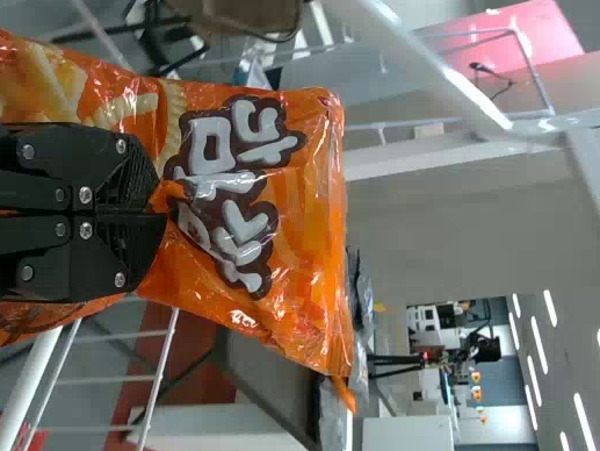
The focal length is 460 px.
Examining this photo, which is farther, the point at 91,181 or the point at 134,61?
the point at 134,61

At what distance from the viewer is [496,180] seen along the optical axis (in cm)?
154.9

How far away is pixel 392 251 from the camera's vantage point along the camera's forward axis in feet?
6.113

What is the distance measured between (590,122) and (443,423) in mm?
4439

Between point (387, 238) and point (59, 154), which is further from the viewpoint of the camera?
point (387, 238)

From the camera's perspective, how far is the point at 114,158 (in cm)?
14.2

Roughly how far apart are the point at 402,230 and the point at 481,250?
33.5 cm

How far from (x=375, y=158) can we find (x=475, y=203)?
1454 mm

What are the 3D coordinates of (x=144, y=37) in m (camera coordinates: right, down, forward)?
(-0.714, -0.866, 2.096)

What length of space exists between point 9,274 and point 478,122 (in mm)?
246

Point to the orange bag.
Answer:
(313, 214)

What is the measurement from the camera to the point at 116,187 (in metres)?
0.144

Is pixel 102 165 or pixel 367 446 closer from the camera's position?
pixel 102 165

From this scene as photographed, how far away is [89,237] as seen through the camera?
13.5 cm

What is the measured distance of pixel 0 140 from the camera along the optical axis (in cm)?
10.9

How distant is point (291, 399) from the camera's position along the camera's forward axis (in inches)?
45.12

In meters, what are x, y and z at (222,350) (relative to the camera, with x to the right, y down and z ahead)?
(-0.151, 0.243, 0.906)

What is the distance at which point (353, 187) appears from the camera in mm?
1675
